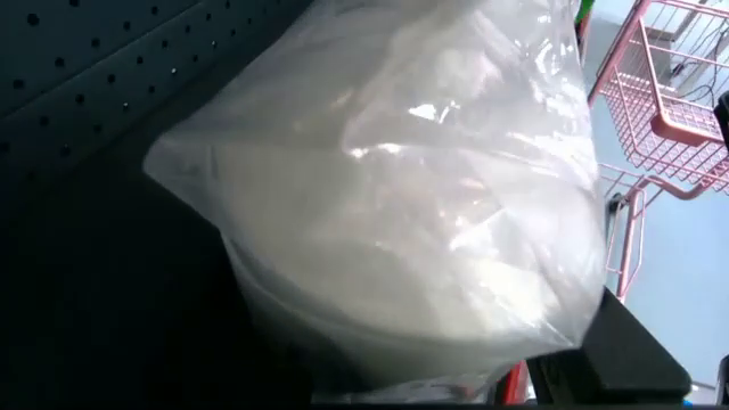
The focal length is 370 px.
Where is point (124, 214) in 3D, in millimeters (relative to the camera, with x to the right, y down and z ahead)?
(-145, 1, 227)

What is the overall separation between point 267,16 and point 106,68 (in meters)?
0.174

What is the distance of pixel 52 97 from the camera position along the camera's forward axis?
0.709ft

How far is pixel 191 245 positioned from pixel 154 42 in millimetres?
152

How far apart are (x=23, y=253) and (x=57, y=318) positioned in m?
0.044

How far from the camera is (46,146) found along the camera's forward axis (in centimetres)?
21.9

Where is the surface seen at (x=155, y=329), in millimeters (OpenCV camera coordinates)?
(-107, 61, 193)

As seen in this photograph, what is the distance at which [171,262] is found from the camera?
21.7cm

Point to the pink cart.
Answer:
(673,103)

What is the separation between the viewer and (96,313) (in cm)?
19.3

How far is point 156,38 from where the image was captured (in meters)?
0.264

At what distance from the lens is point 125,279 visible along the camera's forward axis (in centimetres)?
20.6

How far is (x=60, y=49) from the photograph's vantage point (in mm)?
213

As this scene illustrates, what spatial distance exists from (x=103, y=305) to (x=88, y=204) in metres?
0.067

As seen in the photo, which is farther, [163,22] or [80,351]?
[163,22]

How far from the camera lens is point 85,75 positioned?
22.9cm
